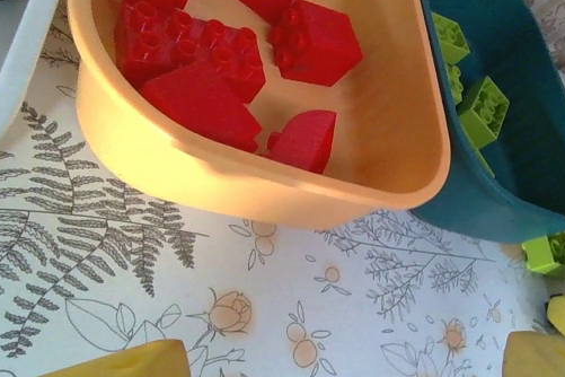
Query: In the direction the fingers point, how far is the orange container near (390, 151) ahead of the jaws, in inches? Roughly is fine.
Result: Approx. 6 in
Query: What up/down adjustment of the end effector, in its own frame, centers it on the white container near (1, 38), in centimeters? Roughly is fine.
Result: Up: 5 cm
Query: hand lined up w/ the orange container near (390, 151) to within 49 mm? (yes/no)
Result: Yes
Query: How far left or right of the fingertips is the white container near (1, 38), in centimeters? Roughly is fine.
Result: Left: 13 cm
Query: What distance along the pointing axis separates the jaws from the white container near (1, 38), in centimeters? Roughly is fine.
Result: Approx. 11 cm
